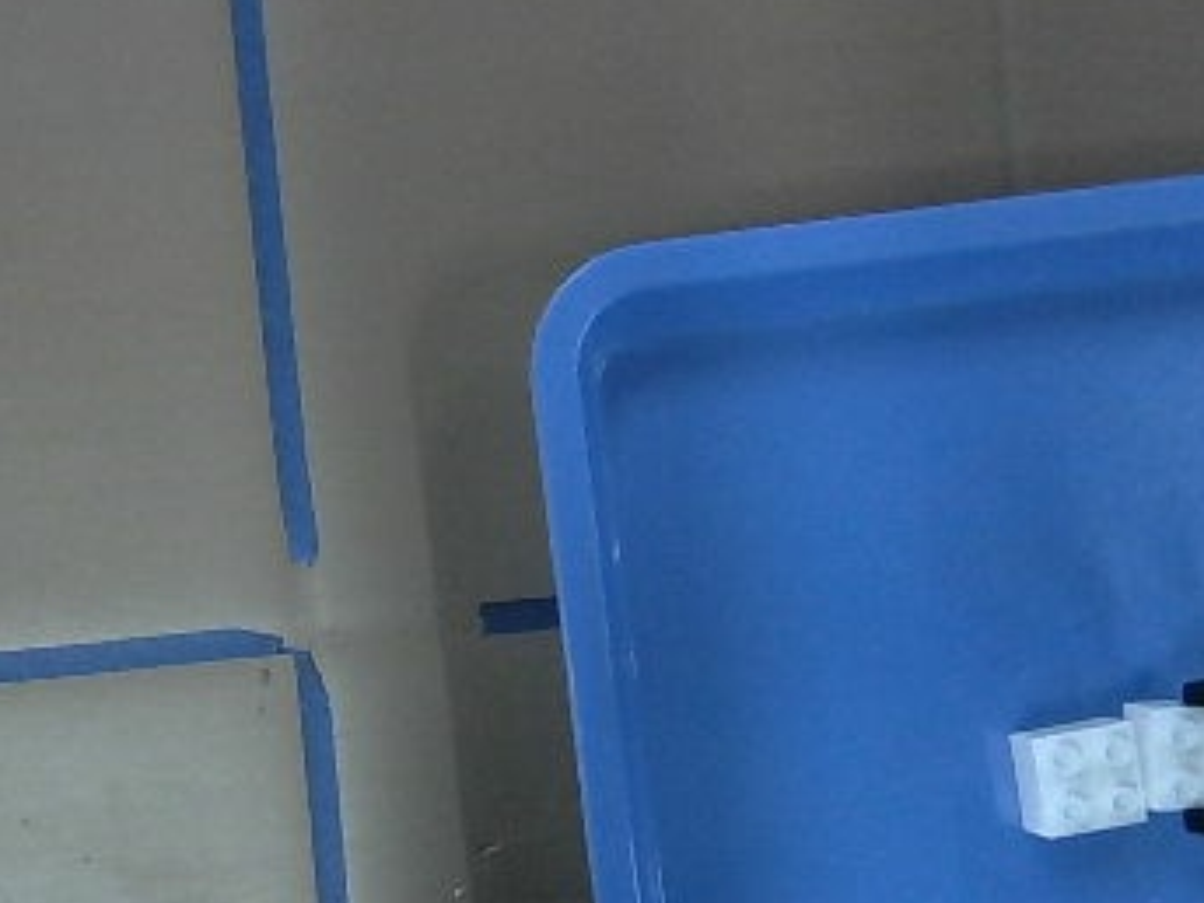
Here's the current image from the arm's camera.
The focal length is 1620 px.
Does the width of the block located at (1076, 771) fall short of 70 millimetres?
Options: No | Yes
Yes
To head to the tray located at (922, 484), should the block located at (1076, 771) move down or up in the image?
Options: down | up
up
